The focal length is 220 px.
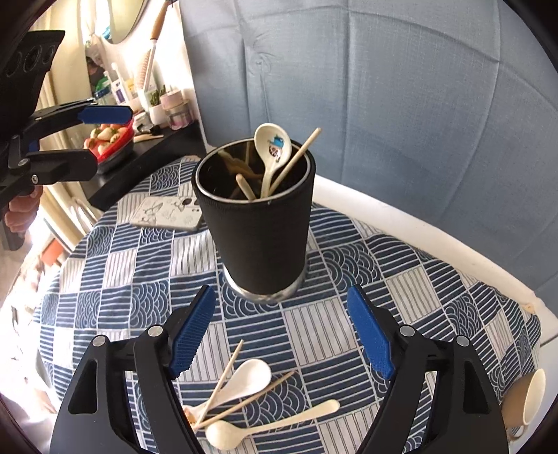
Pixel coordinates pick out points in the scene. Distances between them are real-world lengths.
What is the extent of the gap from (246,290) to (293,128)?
28.3 centimetres

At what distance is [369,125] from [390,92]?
0.065 m

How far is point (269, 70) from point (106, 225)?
434mm

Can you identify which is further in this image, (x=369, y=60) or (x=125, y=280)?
(x=125, y=280)

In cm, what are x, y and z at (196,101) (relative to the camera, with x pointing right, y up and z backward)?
(-20.7, 32.8, -44.0)

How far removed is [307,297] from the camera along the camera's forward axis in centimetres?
26.0

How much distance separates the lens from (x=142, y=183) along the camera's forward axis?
407mm

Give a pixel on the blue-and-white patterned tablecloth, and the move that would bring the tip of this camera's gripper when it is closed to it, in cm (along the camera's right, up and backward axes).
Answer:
(146, 275), offset (-20.5, -3.1, -15.3)

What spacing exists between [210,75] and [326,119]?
280 mm

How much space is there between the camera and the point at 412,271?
0.881 ft

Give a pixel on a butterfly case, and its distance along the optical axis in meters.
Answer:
(167, 213), 0.351 meters

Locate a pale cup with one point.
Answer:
(530, 398)

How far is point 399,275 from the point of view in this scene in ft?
0.881

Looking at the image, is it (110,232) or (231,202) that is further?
(110,232)

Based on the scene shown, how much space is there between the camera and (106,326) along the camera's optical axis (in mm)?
224

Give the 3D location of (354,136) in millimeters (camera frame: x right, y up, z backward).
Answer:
(119, 150, -296)

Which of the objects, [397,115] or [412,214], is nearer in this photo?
[397,115]

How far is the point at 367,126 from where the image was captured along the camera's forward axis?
0.272m

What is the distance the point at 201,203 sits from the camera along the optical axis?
0.164 meters

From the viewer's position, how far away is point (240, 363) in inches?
8.25
